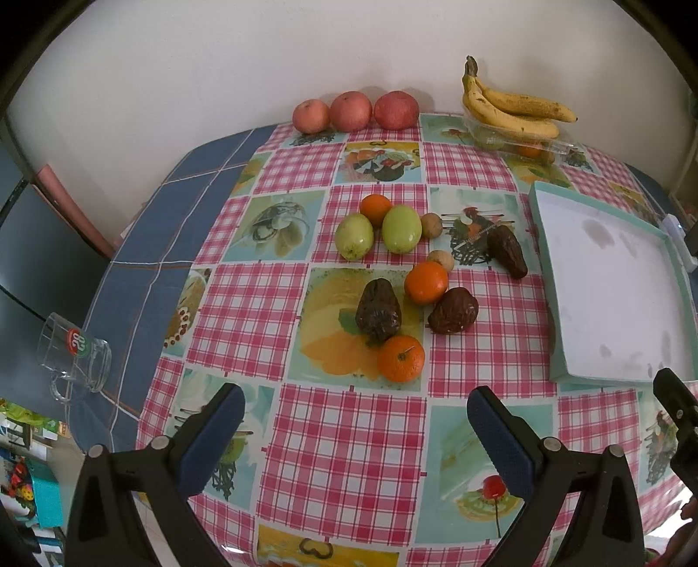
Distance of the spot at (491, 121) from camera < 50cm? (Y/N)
Y
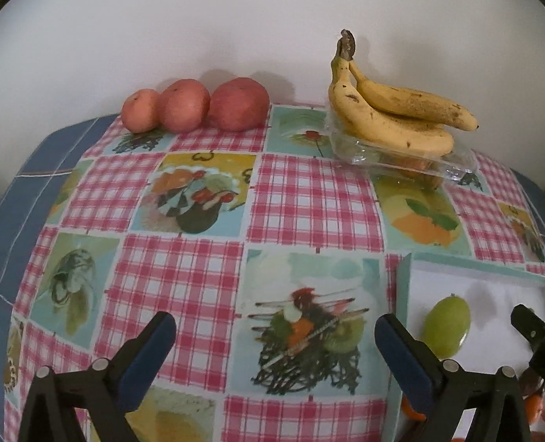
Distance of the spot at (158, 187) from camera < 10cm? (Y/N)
N
